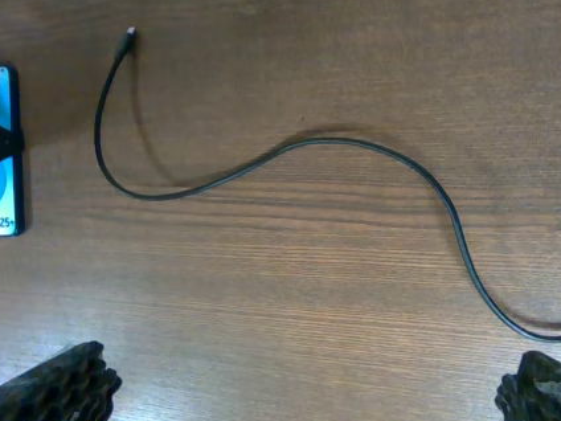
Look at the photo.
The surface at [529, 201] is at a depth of 27.4 cm.
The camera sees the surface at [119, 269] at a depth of 38.4 cm.
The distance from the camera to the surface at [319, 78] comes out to 32.4 cm.
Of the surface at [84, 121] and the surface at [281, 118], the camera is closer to the surface at [281, 118].
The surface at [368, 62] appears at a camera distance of 31.2 cm.
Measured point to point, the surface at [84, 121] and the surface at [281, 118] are 18.7 cm apart.
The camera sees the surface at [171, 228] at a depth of 36.7 cm.
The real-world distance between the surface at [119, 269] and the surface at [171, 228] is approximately 6.3 cm.
